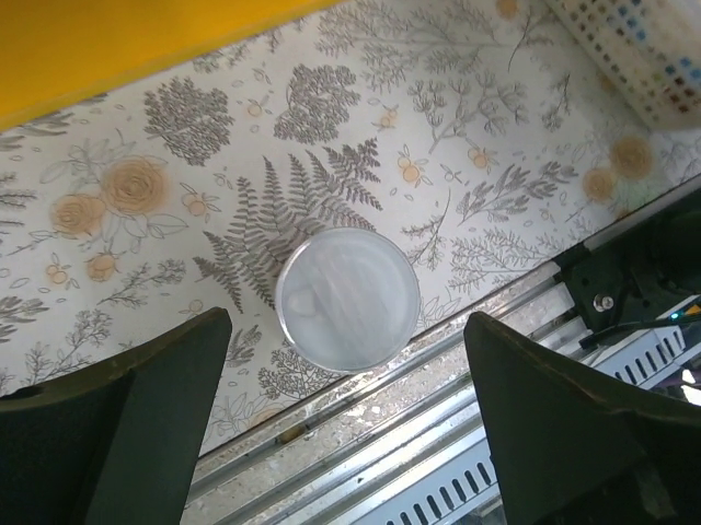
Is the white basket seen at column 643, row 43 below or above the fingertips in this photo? above
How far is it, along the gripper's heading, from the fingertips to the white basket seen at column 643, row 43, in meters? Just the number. 0.228
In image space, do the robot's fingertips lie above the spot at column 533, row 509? yes
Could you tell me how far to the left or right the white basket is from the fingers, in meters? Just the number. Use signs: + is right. 0.208
